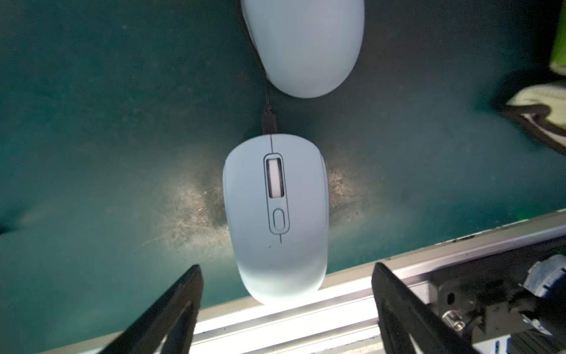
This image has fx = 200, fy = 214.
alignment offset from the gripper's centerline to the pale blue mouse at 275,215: Left 0.009m, then up 0.023m.
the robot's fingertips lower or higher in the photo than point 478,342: Higher.
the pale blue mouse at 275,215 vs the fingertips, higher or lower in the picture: Higher.
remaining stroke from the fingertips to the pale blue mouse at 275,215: 0.018m.
